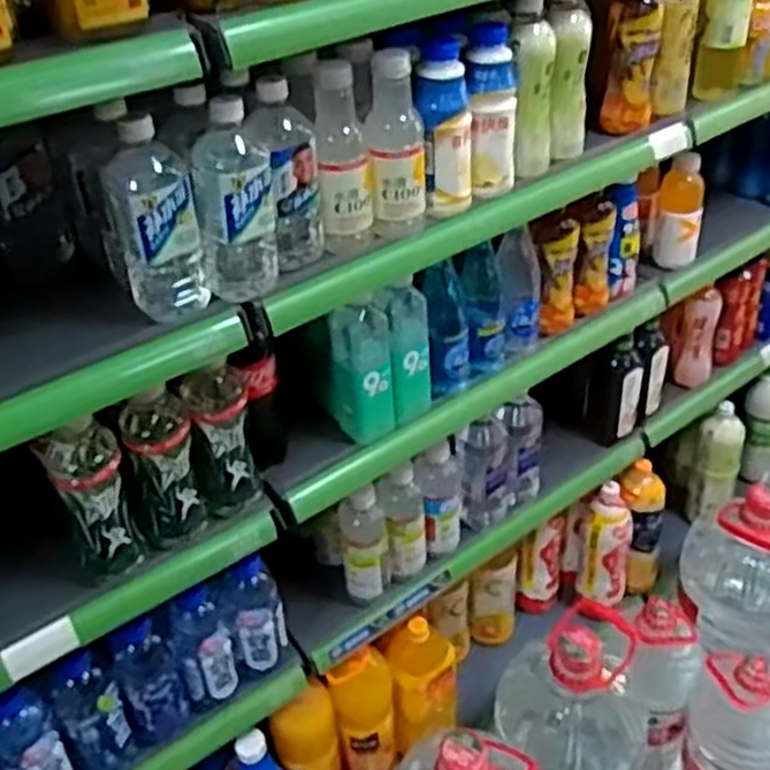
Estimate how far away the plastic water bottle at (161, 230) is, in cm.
79.7
